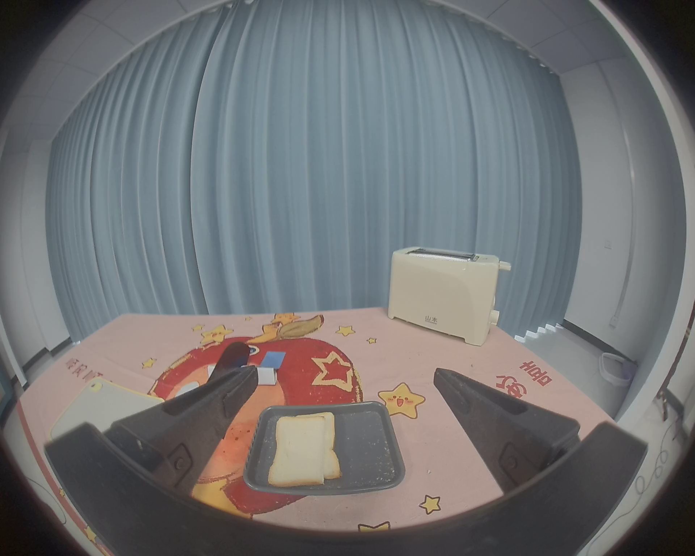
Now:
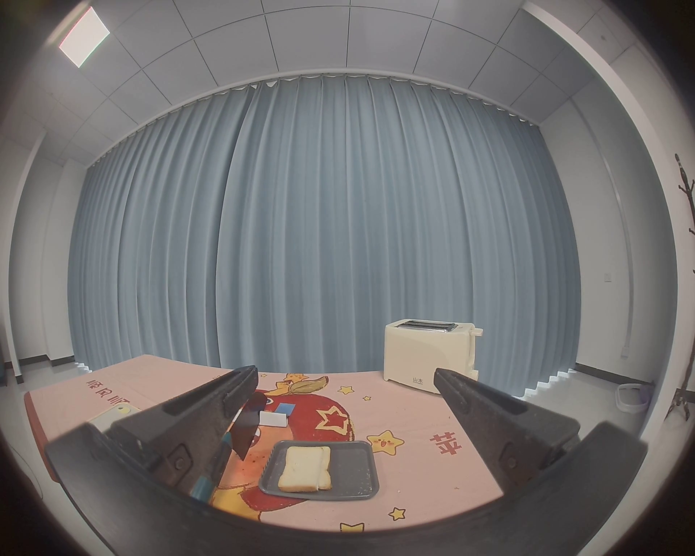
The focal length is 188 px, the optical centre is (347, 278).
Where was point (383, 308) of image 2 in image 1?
[380, 239]
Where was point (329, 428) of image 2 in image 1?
[329, 383]
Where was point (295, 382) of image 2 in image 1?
[284, 324]
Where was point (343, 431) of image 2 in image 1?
[348, 386]
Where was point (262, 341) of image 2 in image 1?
[249, 280]
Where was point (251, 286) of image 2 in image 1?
[231, 220]
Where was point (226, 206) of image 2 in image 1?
[197, 133]
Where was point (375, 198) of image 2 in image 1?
[374, 115]
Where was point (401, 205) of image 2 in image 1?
[405, 124]
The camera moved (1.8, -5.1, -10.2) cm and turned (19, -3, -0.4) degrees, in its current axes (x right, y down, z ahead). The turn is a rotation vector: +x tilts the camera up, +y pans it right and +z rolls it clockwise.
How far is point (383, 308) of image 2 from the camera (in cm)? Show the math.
In image 1: (380, 239)
Lens distortion: small
Without the rotation = (380, 239) rotated by (-19, 3, 0.4) degrees = (390, 302)
Shift in x = 390 - 383 = 7 px, too small to triangulate
Depth by eye ≈ 106.3 cm
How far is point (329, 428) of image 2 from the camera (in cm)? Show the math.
In image 1: (329, 383)
Lens distortion: too large to triangulate
Depth by eye ≈ 29.7 cm
